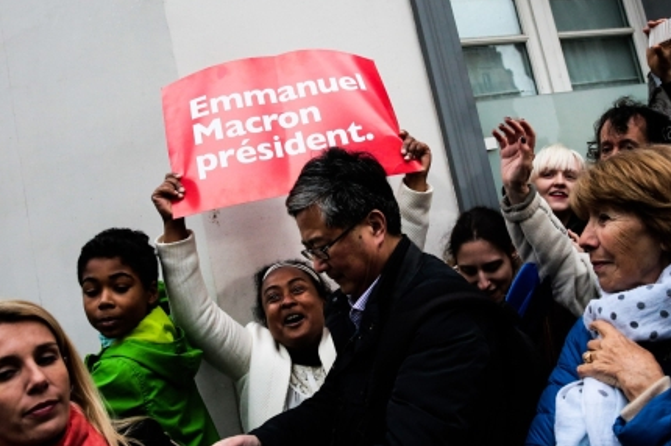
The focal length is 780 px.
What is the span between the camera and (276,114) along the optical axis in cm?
335

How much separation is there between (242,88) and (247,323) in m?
1.05

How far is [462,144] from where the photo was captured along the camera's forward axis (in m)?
3.93

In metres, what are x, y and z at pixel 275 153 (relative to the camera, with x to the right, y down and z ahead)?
(-0.25, -0.29, 3.28)

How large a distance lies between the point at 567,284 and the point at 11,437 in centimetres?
180

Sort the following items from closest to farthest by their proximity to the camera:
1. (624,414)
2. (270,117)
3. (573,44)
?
1. (624,414)
2. (270,117)
3. (573,44)

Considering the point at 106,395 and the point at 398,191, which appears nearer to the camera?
the point at 106,395

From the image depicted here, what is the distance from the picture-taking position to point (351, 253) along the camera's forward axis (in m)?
2.18

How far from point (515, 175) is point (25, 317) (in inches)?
66.9

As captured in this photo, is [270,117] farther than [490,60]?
No

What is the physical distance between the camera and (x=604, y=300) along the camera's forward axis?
1.94m

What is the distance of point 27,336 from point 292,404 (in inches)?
44.8

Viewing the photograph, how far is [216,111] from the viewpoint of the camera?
333 centimetres

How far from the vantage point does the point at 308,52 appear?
349 centimetres

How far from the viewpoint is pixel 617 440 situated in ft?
5.67

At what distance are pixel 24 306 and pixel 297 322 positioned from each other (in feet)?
3.74

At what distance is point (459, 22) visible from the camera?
4533 mm

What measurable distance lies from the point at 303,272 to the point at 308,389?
473mm

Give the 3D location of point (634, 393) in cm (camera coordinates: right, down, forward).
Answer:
(66, 38, 172)

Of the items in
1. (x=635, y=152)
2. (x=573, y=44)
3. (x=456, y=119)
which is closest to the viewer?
(x=635, y=152)

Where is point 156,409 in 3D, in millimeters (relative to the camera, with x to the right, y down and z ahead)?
(-634, 661, 2816)

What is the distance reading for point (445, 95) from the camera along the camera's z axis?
3.96 m

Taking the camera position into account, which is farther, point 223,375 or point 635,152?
point 223,375
